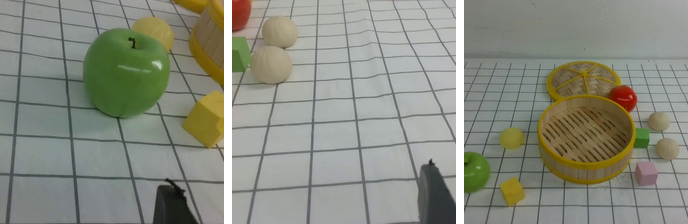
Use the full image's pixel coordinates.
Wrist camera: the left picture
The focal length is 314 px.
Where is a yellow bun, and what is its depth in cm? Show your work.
Position in the image: (155, 29)
Endpoints: (139, 19), (173, 41)
Apparent span = sqrt((173 - 139)**2 + (41 - 19)**2) = 40 px
Real span ~ 5.0 cm
Depth = focal length * real span / apparent span = 314 * 5.0 / 40 = 39.2 cm
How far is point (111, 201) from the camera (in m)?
0.24
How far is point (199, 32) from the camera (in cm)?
41.5
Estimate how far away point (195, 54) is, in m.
0.41
